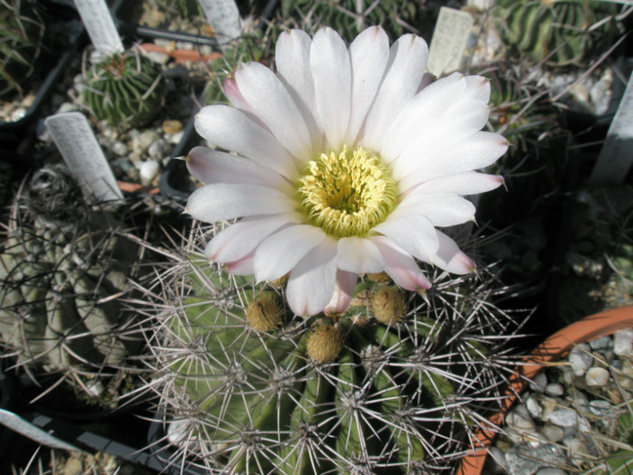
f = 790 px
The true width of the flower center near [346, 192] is 21 millimeters.
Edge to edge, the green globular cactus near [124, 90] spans 27 millimeters.
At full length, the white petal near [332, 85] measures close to 23 millimeters.
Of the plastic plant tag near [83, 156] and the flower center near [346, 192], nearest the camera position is the flower center.
